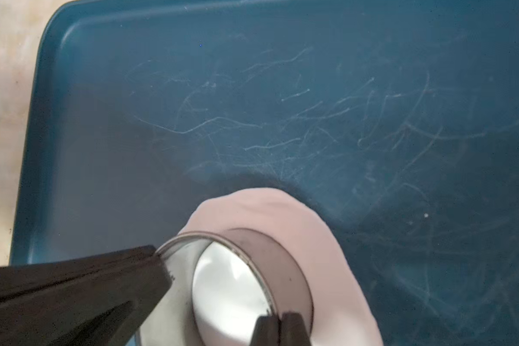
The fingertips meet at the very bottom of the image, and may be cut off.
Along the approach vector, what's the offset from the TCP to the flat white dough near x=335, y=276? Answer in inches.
I'd say 0.9 in.
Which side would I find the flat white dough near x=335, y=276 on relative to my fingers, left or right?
I'm going with right.
